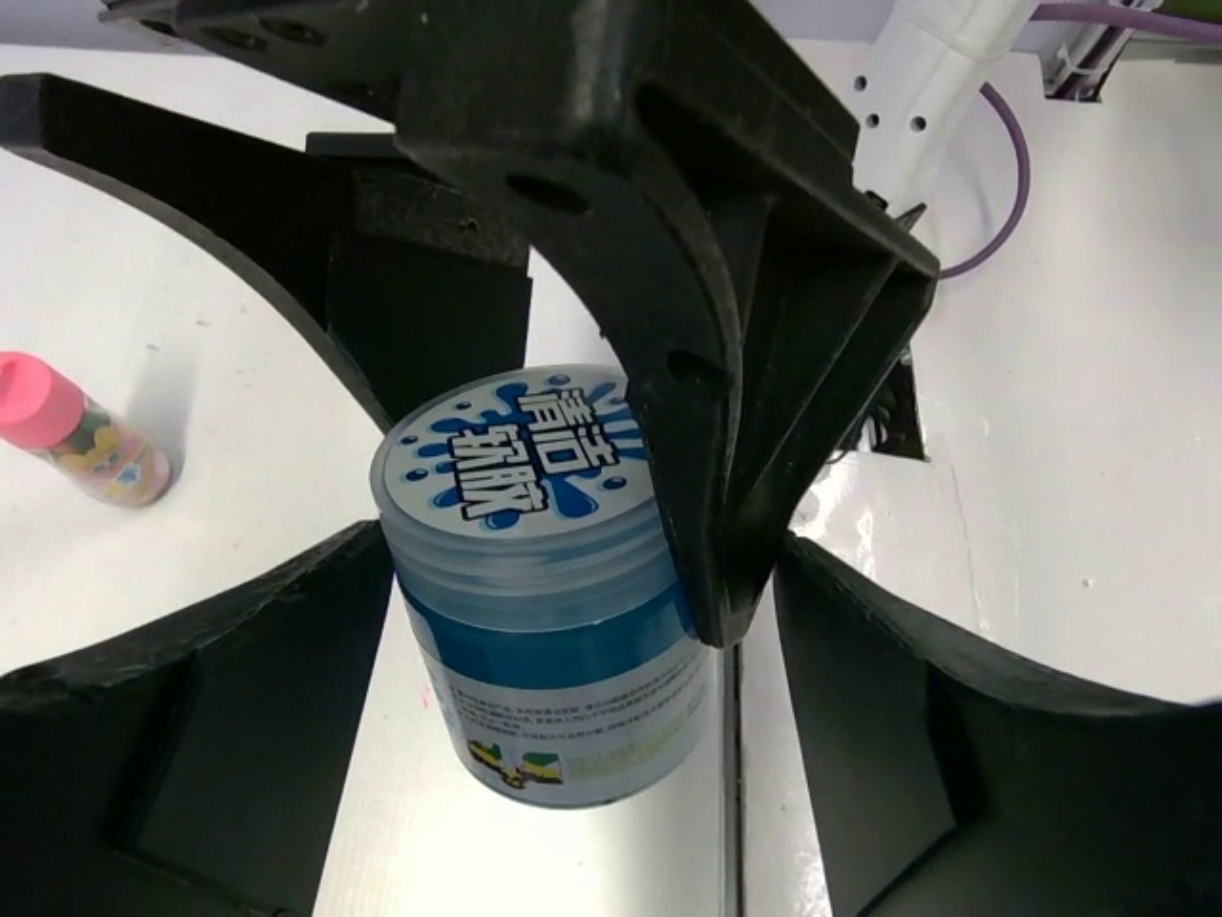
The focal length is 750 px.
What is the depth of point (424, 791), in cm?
41.3
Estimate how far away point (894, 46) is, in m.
0.350
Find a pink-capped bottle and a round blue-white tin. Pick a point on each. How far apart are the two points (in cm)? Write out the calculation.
Pink-capped bottle: pixel (52, 421), depth ≈ 37.7 cm
Round blue-white tin: pixel (569, 669), depth ≈ 12.8 cm
Offset across the image ≈ 28.3 cm
Depth offset = 37.7 − 12.8 = 24.9 cm
Straight-line distance = √(offset across the image² + depth offset²) = √(28.3² + 24.9²) = 37.7 cm
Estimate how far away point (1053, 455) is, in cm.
51.1
